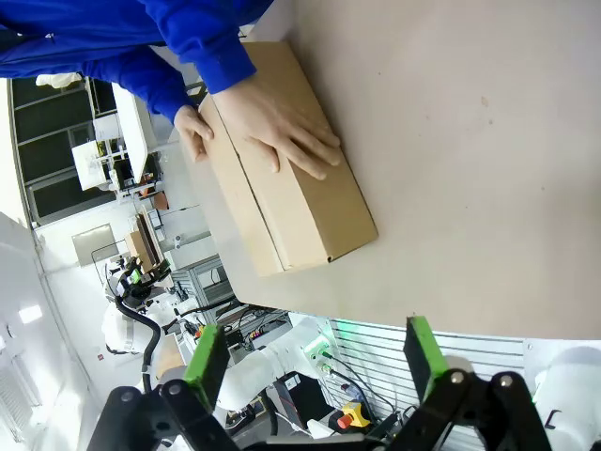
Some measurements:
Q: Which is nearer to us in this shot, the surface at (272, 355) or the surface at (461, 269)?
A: surface at (461, 269)
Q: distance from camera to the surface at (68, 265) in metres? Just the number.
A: 4.414
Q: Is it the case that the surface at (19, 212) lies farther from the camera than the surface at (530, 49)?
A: Yes.
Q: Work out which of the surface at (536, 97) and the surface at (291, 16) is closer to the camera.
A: surface at (536, 97)
